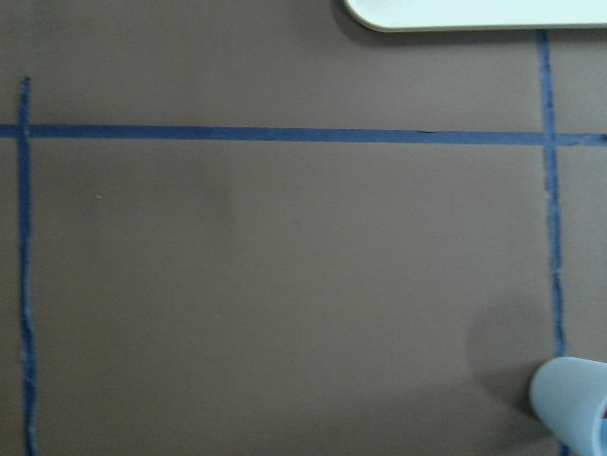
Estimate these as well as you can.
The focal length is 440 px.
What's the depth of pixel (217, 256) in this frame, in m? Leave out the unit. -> 0.33
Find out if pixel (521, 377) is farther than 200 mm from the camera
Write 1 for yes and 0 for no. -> 1
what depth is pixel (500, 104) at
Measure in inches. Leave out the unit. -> 14
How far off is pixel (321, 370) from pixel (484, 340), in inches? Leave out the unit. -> 5
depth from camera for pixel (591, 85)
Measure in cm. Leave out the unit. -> 35
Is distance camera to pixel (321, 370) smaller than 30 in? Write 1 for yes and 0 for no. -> 1
